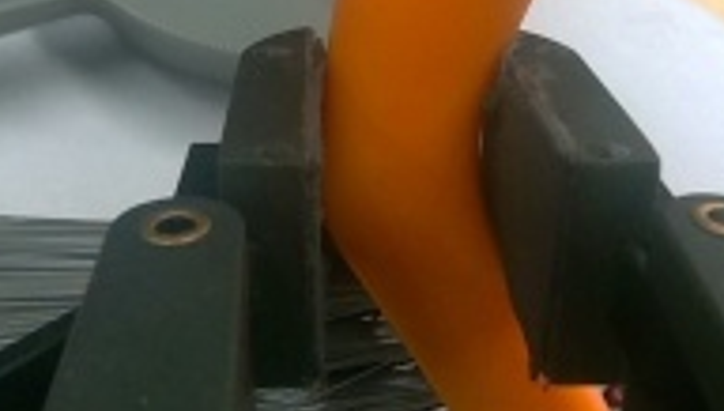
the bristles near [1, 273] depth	23.0 cm
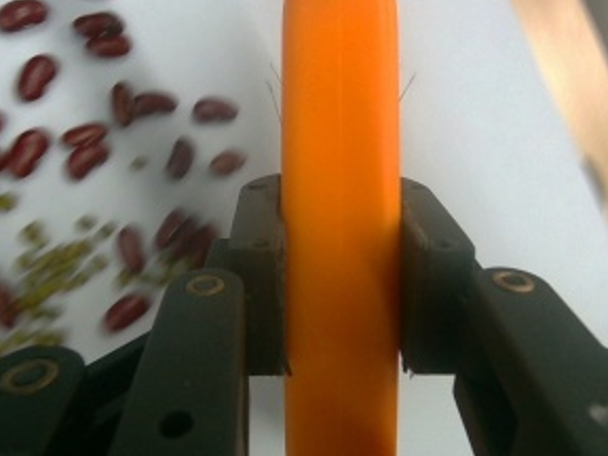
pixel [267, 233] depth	7.8 cm
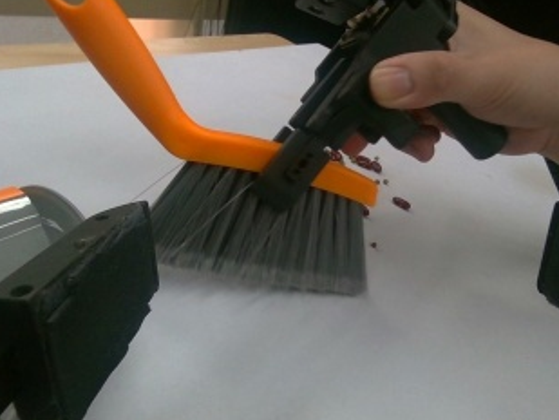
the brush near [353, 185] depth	21.7 cm
